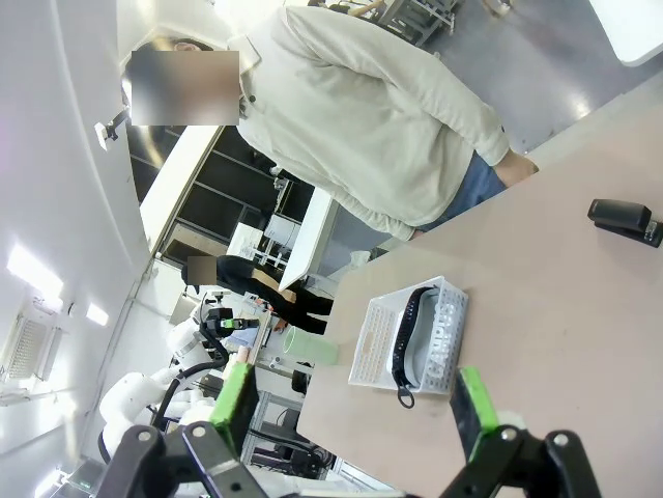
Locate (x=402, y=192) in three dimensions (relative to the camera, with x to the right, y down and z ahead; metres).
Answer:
(0.176, -0.157, 0.842)

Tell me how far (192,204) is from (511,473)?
518.3 centimetres

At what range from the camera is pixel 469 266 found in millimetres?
791

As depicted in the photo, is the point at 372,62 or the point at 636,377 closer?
the point at 636,377

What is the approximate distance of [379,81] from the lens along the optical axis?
0.73m

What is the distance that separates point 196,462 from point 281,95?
0.77 m

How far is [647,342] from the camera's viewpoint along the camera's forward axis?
0.31 m

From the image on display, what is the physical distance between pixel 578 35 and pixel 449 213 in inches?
82.52

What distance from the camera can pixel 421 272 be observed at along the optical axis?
39.48 inches

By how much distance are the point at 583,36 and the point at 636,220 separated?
2372 mm

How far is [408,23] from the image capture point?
156.06 inches

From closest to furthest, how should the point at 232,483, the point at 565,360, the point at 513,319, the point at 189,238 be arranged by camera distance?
1. the point at 232,483
2. the point at 565,360
3. the point at 513,319
4. the point at 189,238

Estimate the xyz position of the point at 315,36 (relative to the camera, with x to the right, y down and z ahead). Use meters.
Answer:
(-0.019, -0.431, 0.640)

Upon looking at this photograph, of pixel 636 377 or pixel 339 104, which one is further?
pixel 339 104

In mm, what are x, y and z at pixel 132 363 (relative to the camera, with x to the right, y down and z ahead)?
(-2929, 1552, 5077)

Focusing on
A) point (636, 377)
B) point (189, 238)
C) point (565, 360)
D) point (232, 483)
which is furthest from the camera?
point (189, 238)

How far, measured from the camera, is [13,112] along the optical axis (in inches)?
66.99

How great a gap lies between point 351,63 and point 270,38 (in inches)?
7.01

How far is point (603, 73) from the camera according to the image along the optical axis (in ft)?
4.97

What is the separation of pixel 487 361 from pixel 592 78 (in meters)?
2.02

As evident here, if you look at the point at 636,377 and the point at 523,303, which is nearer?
the point at 636,377

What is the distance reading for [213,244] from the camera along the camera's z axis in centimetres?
494.6

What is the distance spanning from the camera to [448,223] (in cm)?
94.8
